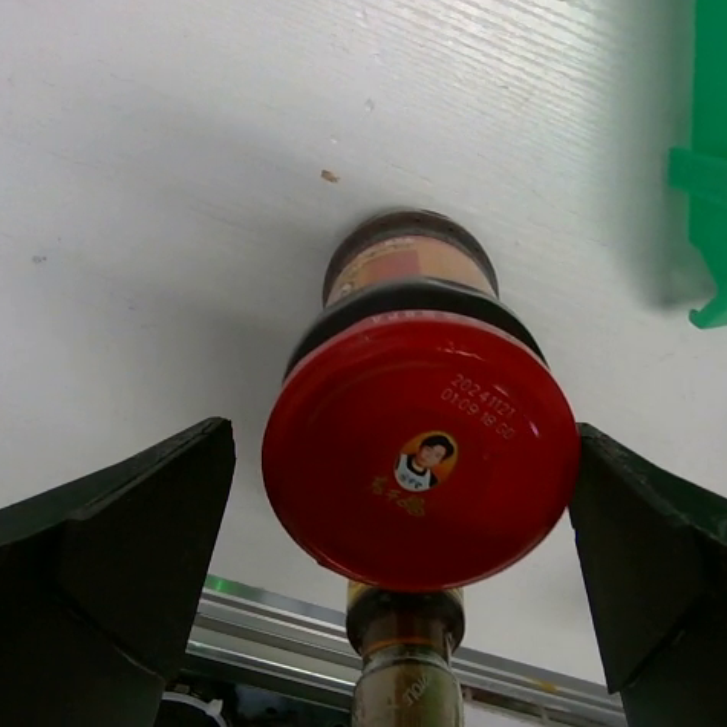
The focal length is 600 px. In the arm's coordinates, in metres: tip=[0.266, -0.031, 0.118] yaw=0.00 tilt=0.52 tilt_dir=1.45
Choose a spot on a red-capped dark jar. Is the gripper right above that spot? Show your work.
Red-capped dark jar: at (417, 459)
Spot straight below the gripper: (395, 433)
Offset right in the picture ≈ 0.004 m
Offset up in the picture ≈ 0.009 m (as if seen from straight overhead; perspective puts the point's pixel below the landing spot)
Picture right, in the arm's axes = (cos(yaw), sin(yaw)) = (cos(0.00), sin(0.00)) = (1.000, 0.000)
Picture up, in the arm's axes = (-sin(yaw), cos(yaw)) = (0.000, 1.000)
Move = offset right · picture right + offset up · picture up = 0.004 · (1.000, 0.000) + 0.009 · (0.000, 1.000) = (0.004, 0.009) m
New position = tip + move = (0.266, -0.031) + (0.004, 0.009) = (0.270, -0.022) m
Length of the move = √(0.004² + 0.009²) = 0.010 m
Lined up (within 0.02 m)? 0.010 < 0.02, so yes
